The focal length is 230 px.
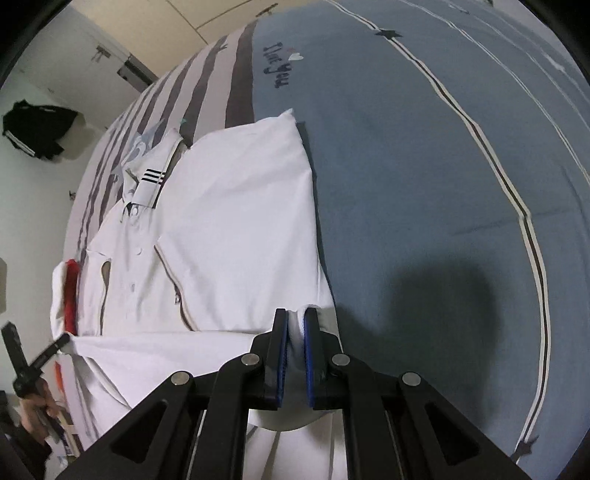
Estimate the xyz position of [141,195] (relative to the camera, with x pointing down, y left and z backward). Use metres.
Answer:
(-0.080, 0.207, -0.246)

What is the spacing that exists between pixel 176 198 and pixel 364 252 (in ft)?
0.726

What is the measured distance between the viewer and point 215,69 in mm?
344

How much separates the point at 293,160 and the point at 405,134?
0.108 metres

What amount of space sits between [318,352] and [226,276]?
12.4 centimetres

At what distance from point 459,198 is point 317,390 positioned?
16.9 cm

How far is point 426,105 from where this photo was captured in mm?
167

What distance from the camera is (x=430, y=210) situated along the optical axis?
0.486ft

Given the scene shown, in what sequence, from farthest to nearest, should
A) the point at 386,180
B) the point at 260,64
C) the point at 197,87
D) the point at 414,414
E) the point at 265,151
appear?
the point at 197,87 → the point at 260,64 → the point at 265,151 → the point at 386,180 → the point at 414,414

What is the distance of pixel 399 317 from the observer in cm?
14.0

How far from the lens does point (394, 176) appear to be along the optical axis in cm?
16.4

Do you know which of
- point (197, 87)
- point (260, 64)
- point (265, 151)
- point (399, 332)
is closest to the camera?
point (399, 332)

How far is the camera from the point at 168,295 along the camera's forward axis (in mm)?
212

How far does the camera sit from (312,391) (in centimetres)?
6.6

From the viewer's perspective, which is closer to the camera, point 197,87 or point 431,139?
point 431,139

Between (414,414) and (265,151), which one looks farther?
(265,151)

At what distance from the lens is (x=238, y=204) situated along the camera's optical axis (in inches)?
7.99

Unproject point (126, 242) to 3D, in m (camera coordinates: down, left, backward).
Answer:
(-0.019, 0.258, -0.275)

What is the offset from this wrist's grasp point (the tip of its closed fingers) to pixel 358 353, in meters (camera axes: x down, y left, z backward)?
(0.032, -0.042, -0.014)

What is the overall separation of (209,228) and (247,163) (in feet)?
0.247

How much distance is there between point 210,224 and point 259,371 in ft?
0.544

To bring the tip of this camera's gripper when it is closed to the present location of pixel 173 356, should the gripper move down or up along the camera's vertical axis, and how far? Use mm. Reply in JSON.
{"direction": "down", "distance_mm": 48}

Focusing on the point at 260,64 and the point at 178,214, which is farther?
the point at 260,64

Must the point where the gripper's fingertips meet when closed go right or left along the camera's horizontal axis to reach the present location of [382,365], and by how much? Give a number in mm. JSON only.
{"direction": "right", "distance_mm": 59}

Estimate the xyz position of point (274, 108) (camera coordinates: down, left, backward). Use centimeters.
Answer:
(-18.0, 2.6, -23.6)

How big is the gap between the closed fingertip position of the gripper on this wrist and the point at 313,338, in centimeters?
3.7

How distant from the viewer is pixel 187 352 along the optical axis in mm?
153
